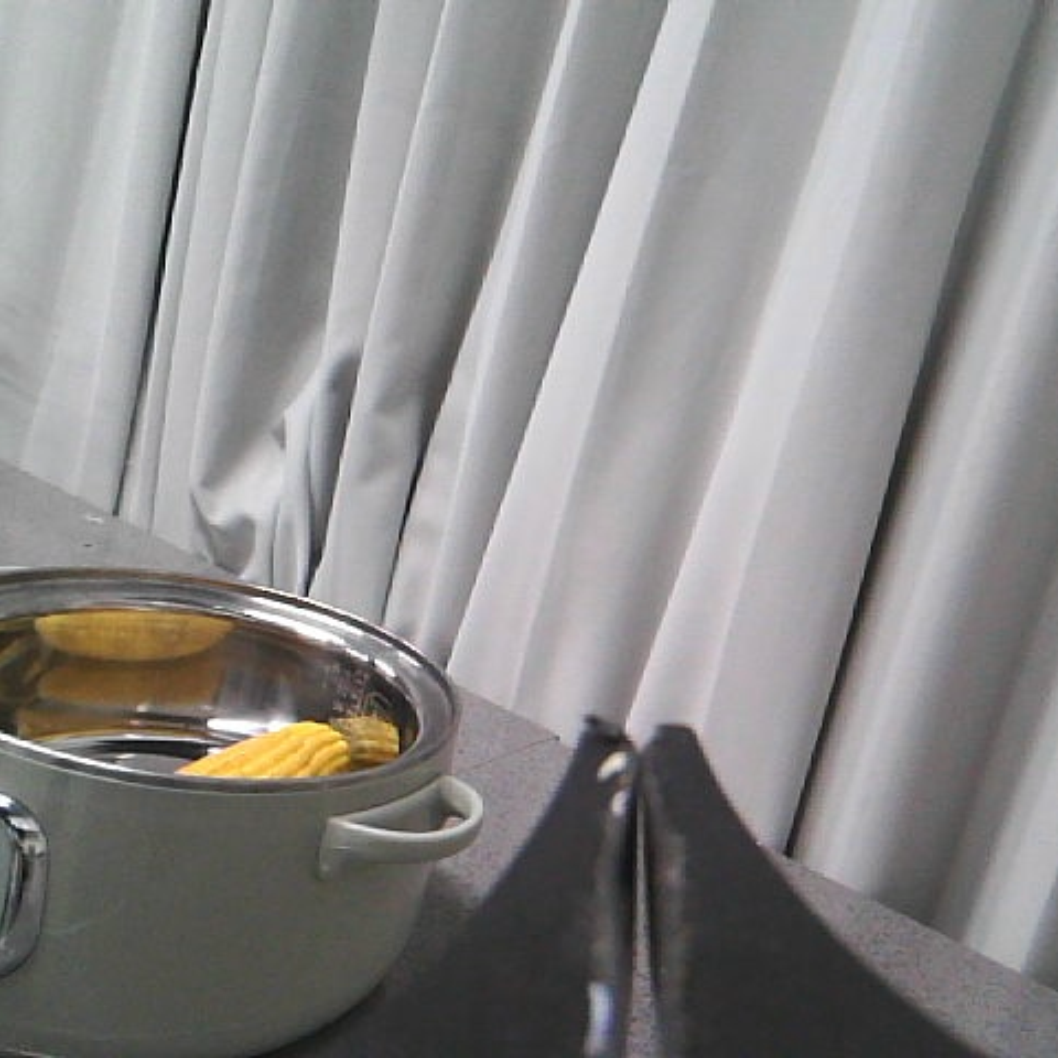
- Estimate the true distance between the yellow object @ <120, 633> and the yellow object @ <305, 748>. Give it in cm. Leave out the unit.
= 12
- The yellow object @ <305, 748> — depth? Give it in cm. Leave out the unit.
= 54
